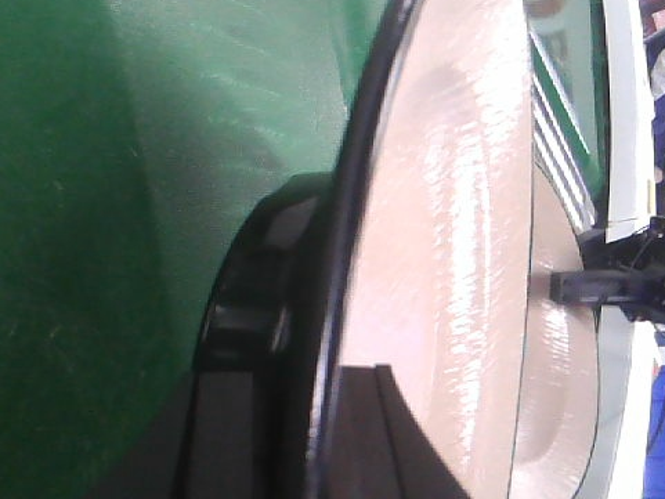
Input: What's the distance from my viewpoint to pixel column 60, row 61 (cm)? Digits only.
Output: 22.3
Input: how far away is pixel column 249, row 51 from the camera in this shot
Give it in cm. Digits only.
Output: 30.5
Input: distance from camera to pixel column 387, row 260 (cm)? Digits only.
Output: 19.6
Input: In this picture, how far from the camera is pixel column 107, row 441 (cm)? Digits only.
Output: 21.6
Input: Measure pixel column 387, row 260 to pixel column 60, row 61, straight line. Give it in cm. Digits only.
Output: 12.8
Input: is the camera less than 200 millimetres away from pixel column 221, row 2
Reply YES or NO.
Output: NO
